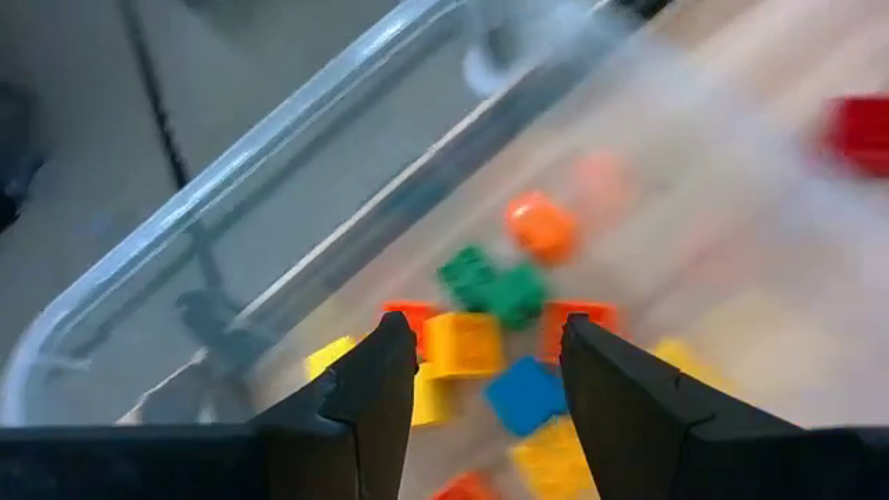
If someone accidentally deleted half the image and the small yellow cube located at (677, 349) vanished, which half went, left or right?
right
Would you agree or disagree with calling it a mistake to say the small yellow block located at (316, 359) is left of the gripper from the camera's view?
disagree
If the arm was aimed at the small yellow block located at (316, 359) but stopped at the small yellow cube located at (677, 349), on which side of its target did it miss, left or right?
right
